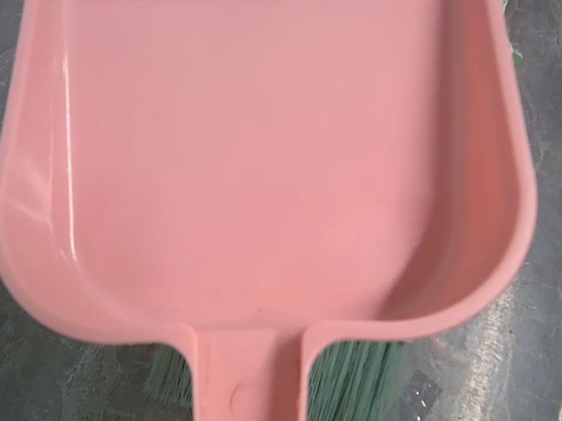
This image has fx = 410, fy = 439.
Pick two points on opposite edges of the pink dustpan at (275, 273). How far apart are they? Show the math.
Actual size ≈ 12.0 cm
Edges: (8, 286), (521, 262)
Size in pixels = √((521 − 8)² + (286 − 262)²) = 514 px
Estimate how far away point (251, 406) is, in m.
0.091
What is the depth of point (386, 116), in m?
0.133
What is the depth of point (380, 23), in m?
0.136
